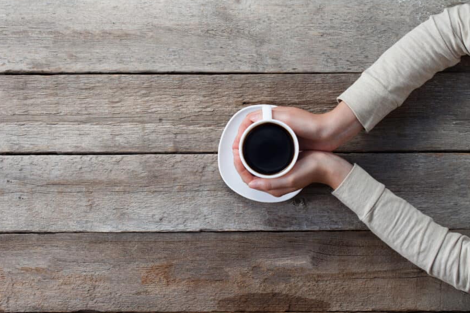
Would you mind estimating how wide the white saucer seen at (230, 165) is? Report lengths in inches. 5.1 inches
How much distance separates the camera from the white coffee cup seen at (280, 123)? Report lengths in inches. 30.9 inches
How wide must the gripper open to fit around the white coffee cup seen at (280, 123)? Report lengths in inches. 3.3 inches
Measured side to side, is the black coffee seen at (268, 148) larger than 7 inches? Write 1 for yes and 0 for no. 0
